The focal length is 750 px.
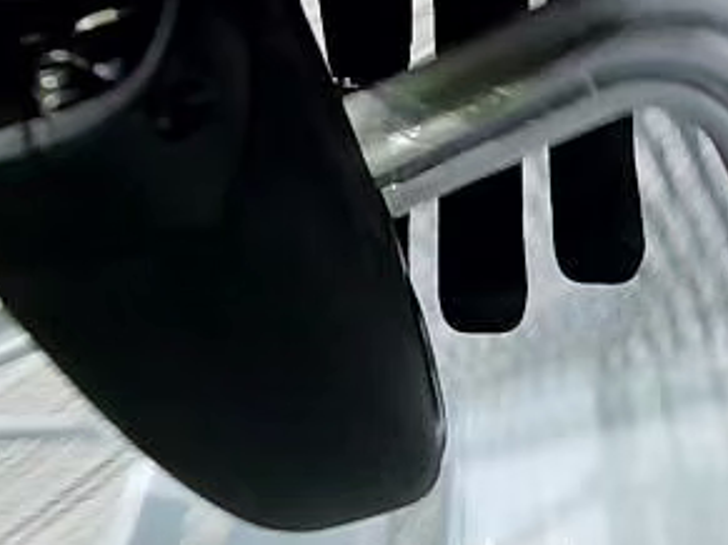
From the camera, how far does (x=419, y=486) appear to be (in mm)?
91

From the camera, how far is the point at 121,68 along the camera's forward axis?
58mm

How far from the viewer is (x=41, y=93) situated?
0.06 meters

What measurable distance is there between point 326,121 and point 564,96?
0.138 ft

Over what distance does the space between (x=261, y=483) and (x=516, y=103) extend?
5.4 cm

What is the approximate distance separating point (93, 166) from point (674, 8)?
0.07 m

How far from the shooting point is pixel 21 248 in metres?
0.06

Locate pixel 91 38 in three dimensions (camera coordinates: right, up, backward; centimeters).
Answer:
(-2.1, 1.8, -5.9)

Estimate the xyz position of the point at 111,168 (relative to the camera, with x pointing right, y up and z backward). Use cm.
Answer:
(-1.9, 0.8, -5.9)

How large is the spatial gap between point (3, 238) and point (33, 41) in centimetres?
1.6

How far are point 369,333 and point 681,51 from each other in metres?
0.06

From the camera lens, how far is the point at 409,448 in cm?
8.5

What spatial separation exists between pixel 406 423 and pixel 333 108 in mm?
35

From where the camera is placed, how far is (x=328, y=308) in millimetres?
71

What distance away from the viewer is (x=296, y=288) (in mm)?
68

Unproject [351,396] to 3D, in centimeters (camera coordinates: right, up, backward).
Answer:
(-0.1, -1.2, -7.6)

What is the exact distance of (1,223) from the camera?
5.9 cm

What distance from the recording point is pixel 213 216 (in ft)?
0.20
